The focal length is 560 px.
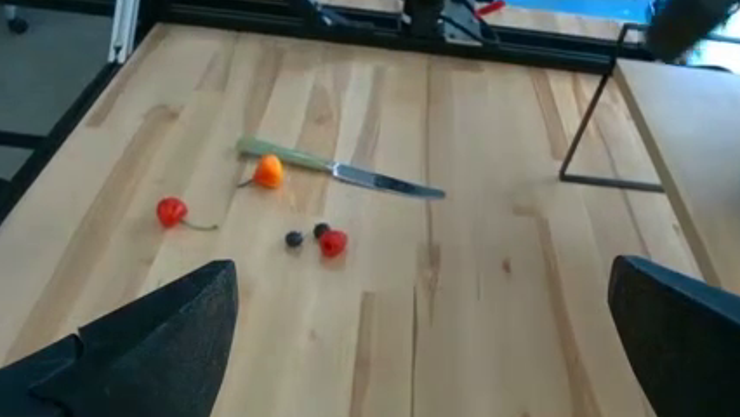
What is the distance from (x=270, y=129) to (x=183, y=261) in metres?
0.194

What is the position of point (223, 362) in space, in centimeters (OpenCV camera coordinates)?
(-2.6, 2.7, 10.0)

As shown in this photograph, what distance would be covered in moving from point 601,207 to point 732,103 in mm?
159

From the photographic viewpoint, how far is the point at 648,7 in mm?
2815

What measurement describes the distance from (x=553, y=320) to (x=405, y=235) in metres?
0.148

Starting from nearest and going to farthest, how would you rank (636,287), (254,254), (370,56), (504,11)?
(636,287)
(254,254)
(370,56)
(504,11)

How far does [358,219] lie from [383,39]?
0.327m

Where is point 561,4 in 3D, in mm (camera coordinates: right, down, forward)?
(967, -1028, 2790)

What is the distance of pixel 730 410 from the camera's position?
8.0 centimetres

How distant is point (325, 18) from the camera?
0.747 meters

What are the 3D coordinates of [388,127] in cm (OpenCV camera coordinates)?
(2.1, -9.1, 63.7)

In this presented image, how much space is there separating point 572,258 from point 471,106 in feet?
0.800

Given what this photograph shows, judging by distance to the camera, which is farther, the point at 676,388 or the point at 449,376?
the point at 449,376

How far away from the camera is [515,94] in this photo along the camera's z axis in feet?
2.339

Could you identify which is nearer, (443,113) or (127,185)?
(127,185)

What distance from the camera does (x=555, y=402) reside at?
418 mm

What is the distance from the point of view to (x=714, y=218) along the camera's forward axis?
35.6 centimetres

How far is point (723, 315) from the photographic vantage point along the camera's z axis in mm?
81

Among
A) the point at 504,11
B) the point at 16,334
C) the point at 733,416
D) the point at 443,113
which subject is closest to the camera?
the point at 733,416

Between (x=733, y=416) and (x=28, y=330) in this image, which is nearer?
(x=733, y=416)

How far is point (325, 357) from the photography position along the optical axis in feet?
1.404

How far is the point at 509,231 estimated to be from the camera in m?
0.538

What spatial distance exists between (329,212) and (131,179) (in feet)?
0.629
